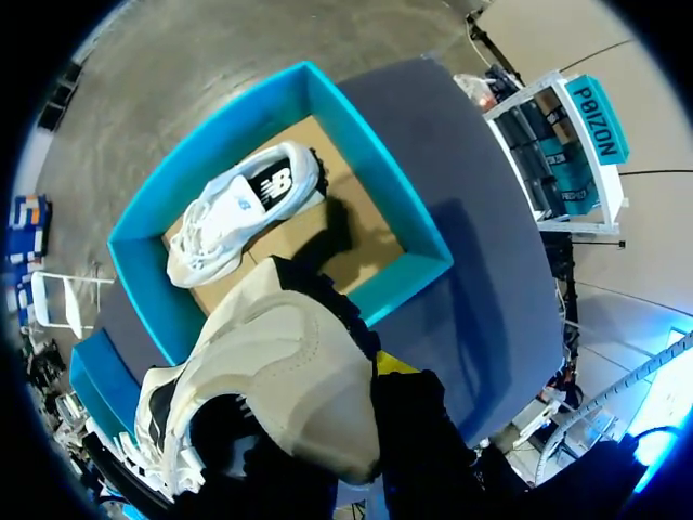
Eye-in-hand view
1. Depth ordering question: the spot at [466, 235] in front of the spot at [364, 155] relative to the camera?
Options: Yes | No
No
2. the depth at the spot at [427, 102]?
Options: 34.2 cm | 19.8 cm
34.2 cm
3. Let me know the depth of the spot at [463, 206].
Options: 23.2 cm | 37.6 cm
37.6 cm
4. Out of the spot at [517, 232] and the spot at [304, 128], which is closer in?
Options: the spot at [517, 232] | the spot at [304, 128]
the spot at [304, 128]
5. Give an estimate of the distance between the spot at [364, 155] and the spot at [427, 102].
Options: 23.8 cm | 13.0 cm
23.8 cm
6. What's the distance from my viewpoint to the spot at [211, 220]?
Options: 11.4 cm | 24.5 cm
24.5 cm
